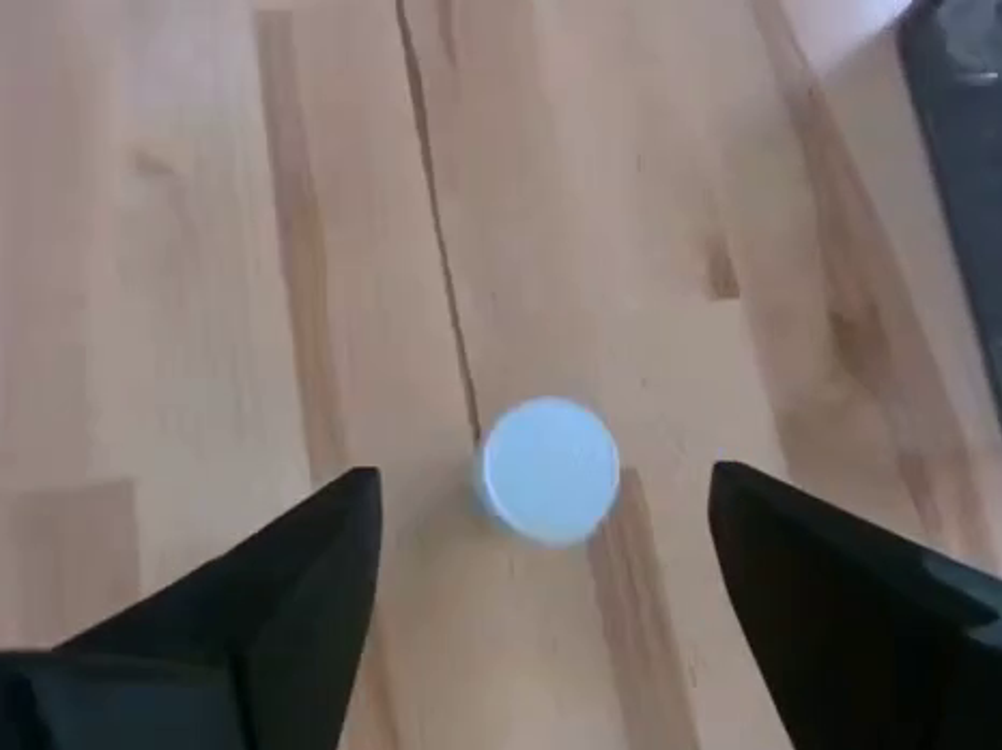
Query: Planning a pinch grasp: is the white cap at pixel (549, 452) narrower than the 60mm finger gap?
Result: yep
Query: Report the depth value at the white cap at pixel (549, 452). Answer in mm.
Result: 125mm
